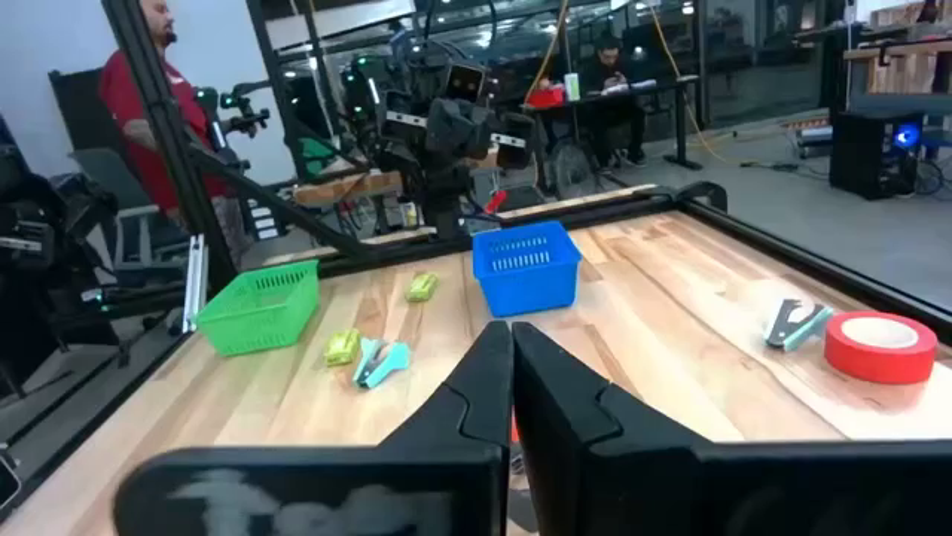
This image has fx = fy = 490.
**Question:** Robot self-check: advance 6 inches in gripper direction; still short of the small yellow-green printed box at (342, 349)?
**Answer:** yes

**Question:** Which way is the red tape roll at (881, 344) from the fingertips, left or right, and how far? Report lengths in inches.
**Answer:** Should be 11.2 inches to the right.

**Question:** What is the depth value of the red tape roll at (881, 344)? Report lengths in inches.
**Answer:** Roughly 13.6 inches from the viewpoint.

**Question:** lateral offset of the small yellow-green printed box at (342, 349) from the gripper fingers? Report lengths in inches.
**Answer:** From here, 5.8 inches to the left.

